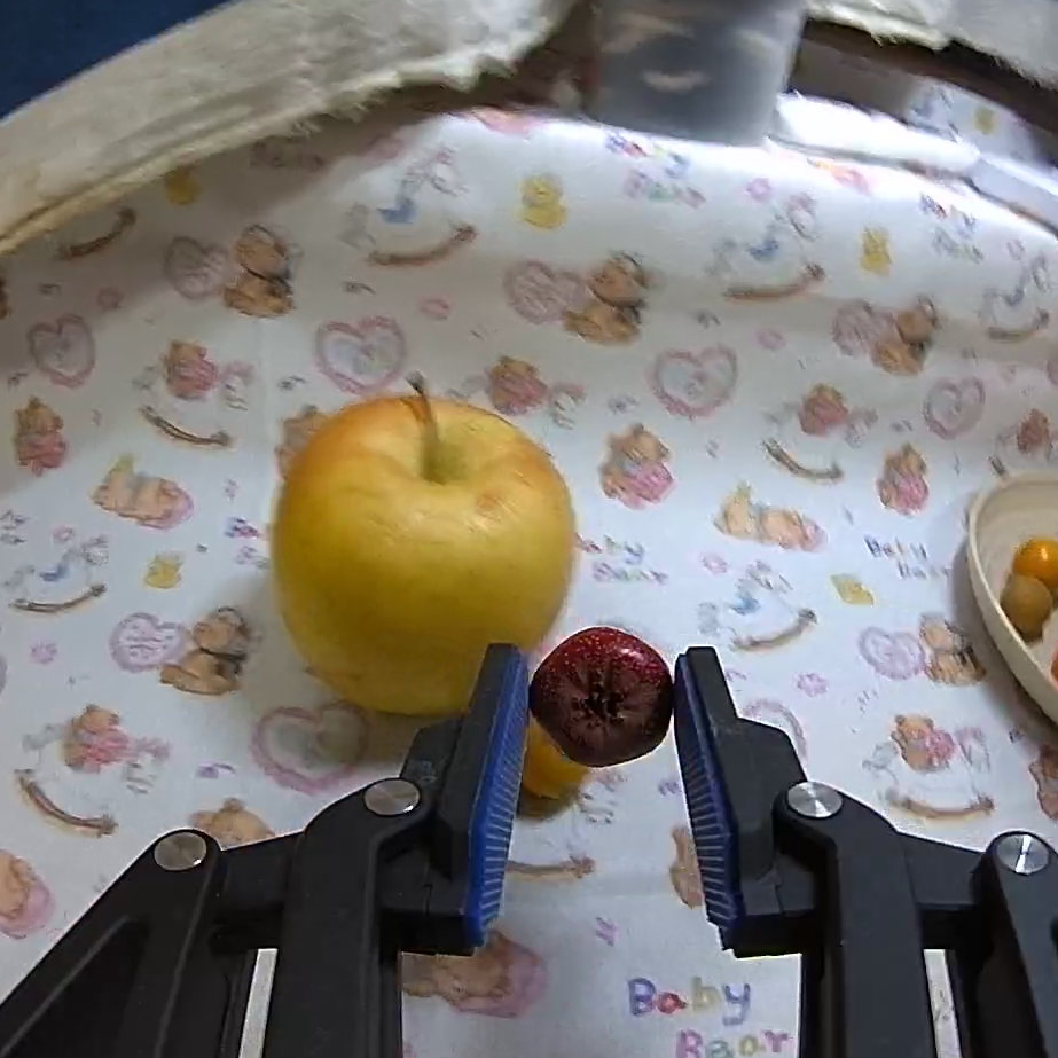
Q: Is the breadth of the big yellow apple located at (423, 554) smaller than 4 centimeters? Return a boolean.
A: False
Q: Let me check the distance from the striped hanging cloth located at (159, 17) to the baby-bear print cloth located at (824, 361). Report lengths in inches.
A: 10.9 inches or so.
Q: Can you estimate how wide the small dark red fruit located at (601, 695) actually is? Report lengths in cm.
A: That'd be about 2.5 centimeters.
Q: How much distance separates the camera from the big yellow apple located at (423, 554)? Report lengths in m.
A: I'd say 0.161 meters.
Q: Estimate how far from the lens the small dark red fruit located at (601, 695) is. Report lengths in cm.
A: Depth: 12.1 centimeters.
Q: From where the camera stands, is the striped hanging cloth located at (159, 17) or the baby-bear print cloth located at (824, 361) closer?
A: The striped hanging cloth sits closer.
